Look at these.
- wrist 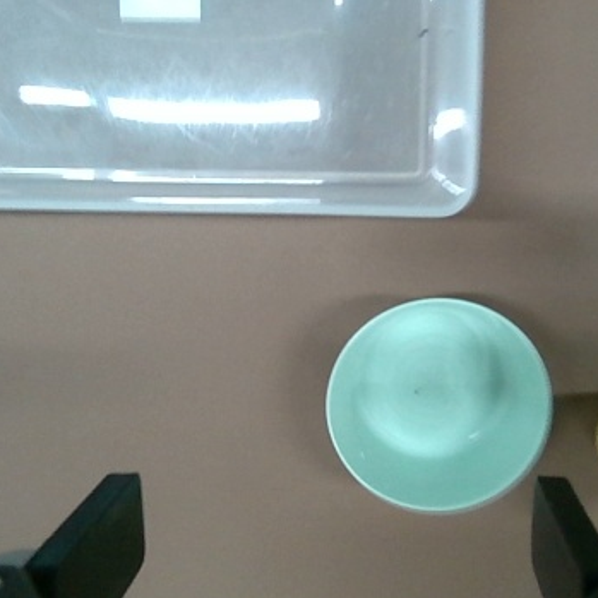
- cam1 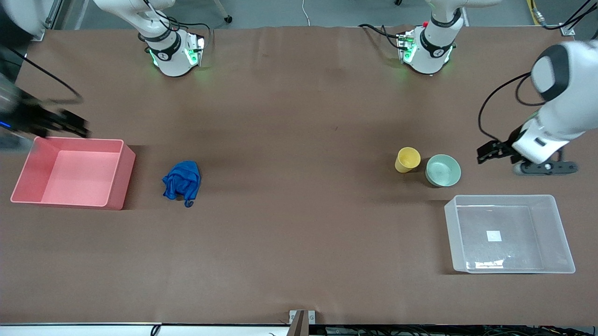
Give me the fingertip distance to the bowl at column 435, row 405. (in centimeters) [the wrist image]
24 cm.
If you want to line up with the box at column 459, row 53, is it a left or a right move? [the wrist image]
Right.
